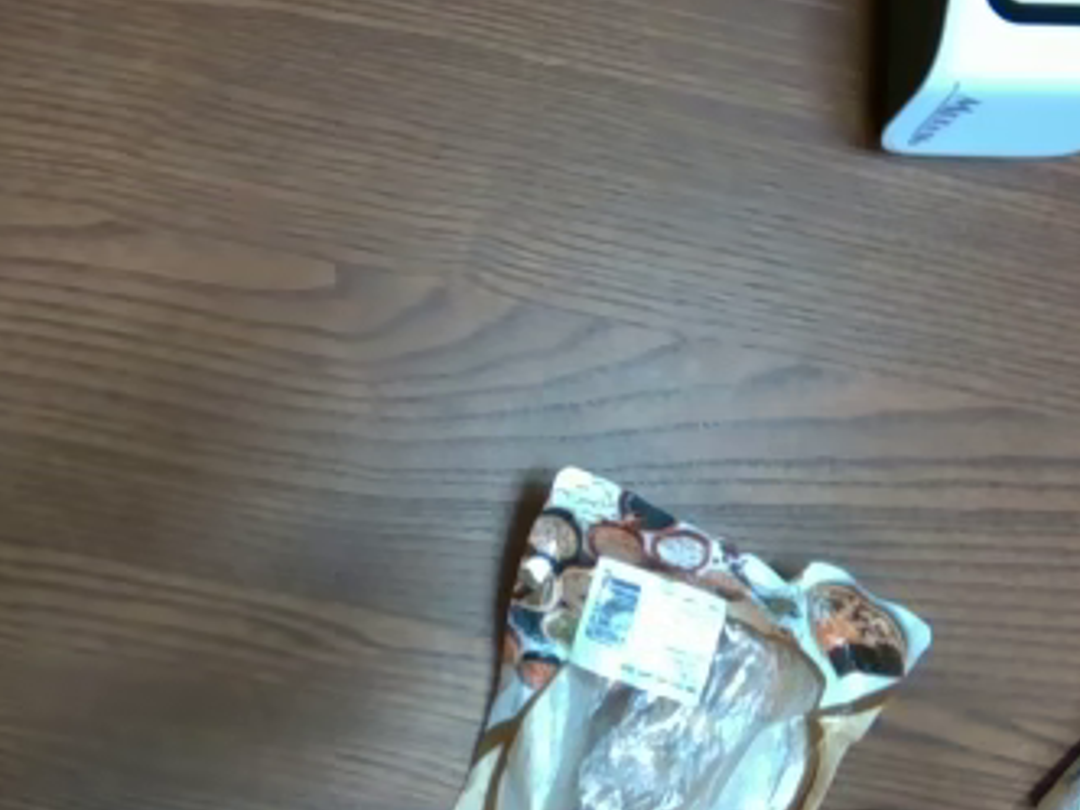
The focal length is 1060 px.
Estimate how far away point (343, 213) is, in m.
0.389
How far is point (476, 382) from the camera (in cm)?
39.4
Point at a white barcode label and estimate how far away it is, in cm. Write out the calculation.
Position in the image: (645, 645)
Edge pixels: (584, 610), (714, 654)
Size in pixels = √((714 - 584)² + (654 - 610)²) = 137 px
Real size ≈ 4.9 cm
Distance from the camera = focal length × real size / size in pixels = 1060 × 4.9 / 137 = 37.9 cm
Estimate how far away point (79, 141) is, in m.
0.381
